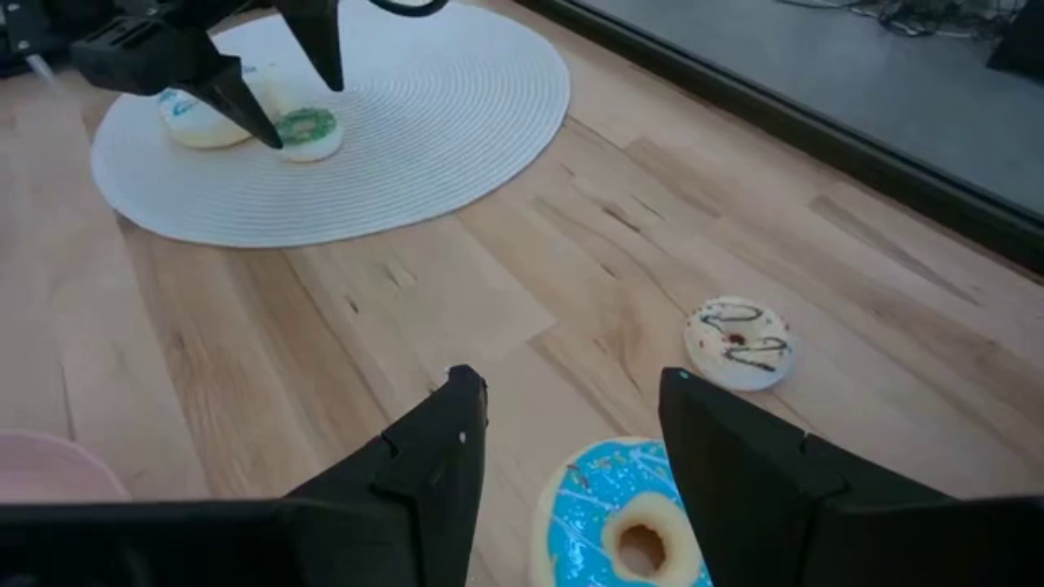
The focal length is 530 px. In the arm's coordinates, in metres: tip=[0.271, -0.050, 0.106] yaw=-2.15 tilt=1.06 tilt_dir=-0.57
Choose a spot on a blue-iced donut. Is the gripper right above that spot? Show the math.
Blue-iced donut: at (628, 525)
Going straight down, the gripper lands at: (561, 525)
Error right in the image ≈ 0.026 m
Error up in the image ≈ 0.003 m
Image right, in the arm's axes = (cos(yaw), sin(yaw)) = (cos(-2.15), sin(-2.15)) = (-0.547, -0.837)
Image up, in the arm's axes = (-sin(yaw), cos(yaw)) = (0.837, -0.547)
Move = error right × image right + error up × image up = 0.026 × (-0.547, -0.837) + 0.003 × (0.837, -0.547) = (-0.012, -0.023) m
Goal = tip + move = (0.271, -0.050) + (-0.012, -0.023) = (0.259, -0.073) m
Distance to move = √((-0.012)² + (-0.023)²) = 0.026 m
Lined up (within 0.02 m)? 0.026 ≥ 0.02, so no
